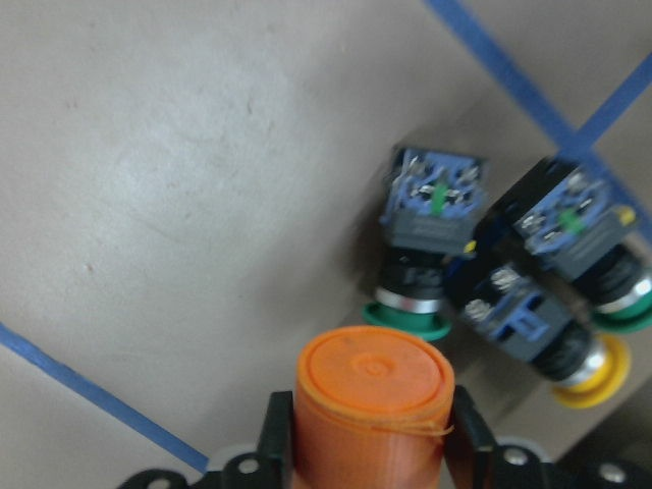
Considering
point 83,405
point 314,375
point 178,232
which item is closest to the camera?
point 314,375

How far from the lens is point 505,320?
0.636ft

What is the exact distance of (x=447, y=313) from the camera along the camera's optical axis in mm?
232

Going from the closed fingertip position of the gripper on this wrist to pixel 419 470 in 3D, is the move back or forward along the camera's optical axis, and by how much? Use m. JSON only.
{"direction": "back", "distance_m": 0.049}

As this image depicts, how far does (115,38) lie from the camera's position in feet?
0.615

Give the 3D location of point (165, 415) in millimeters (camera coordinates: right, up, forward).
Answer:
(-82, -85, 238)

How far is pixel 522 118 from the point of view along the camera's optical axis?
20.7cm

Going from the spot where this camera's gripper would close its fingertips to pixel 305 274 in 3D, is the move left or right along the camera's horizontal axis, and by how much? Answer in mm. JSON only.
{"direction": "left", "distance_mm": 24}

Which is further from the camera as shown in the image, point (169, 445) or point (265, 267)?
point (169, 445)

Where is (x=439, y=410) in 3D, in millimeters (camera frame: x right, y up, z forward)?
(29, -42, 122)

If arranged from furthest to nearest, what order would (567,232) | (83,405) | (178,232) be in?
(83,405) → (178,232) → (567,232)

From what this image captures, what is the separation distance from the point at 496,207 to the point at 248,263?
0.116 metres

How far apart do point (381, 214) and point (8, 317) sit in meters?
0.179

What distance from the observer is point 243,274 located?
0.720ft

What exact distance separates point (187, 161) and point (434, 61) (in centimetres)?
11.3

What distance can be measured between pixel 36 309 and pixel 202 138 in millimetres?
112

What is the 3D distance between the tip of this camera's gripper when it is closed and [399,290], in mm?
54

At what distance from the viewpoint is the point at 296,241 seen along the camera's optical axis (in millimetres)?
217

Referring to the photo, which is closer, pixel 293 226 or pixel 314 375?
pixel 314 375

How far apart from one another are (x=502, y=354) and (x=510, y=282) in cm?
6.3

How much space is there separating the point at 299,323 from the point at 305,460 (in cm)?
10.2

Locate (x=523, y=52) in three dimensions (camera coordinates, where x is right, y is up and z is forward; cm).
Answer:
(8.2, 8.2, 19.9)

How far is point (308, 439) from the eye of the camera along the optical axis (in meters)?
0.125

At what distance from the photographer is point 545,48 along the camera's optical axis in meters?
0.199

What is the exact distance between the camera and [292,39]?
19.2 centimetres

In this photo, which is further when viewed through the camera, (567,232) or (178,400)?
(178,400)

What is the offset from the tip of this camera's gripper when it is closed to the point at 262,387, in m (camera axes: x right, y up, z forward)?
(-0.046, -0.014, 0.077)
